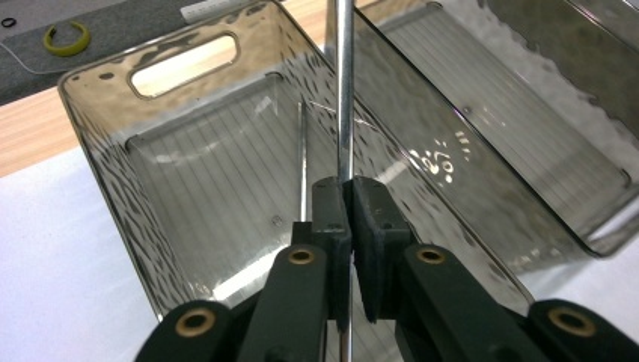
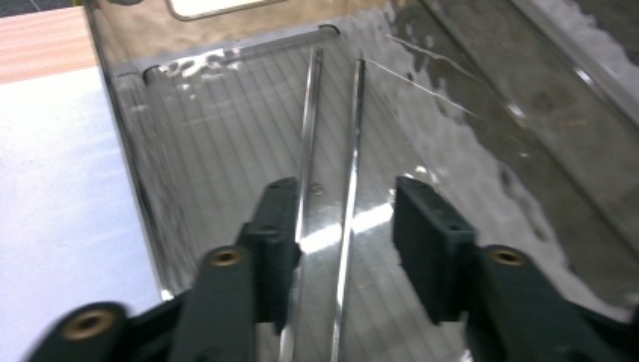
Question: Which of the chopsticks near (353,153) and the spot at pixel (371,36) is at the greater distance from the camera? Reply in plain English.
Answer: My answer is the spot at pixel (371,36).

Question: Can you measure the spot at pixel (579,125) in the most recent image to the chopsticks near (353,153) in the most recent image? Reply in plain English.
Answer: Just about 17.8 cm.

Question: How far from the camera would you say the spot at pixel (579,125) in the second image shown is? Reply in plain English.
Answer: That's 24.3 cm.

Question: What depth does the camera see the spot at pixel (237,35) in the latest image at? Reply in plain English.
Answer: 23.6 cm from the camera.

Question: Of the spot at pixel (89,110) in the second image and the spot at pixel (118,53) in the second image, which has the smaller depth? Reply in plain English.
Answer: That's the spot at pixel (118,53) in the second image.

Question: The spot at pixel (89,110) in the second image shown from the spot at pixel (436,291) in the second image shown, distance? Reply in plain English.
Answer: Around 22.7 cm.

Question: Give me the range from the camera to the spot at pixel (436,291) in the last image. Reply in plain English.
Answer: 7.6 cm from the camera.

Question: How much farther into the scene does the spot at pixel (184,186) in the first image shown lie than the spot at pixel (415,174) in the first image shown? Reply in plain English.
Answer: Approximately 6.7 cm.

